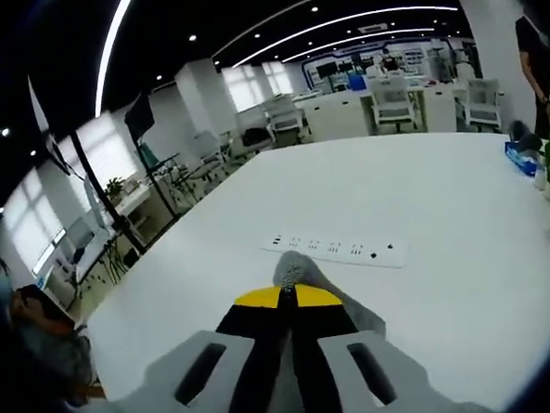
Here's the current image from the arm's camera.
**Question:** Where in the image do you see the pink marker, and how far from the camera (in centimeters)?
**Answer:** Not visible.

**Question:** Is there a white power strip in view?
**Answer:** Yes.

